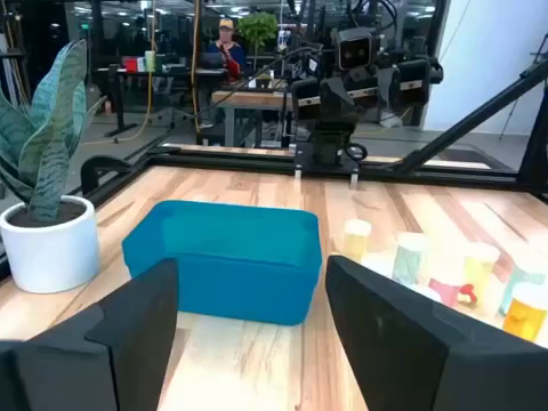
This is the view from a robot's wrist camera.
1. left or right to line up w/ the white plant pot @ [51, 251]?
left
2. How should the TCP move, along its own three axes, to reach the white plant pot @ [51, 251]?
18.4 centimetres left, 11.2 centimetres down, 23.8 centimetres forward.
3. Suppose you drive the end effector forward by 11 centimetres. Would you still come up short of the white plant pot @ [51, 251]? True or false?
True.
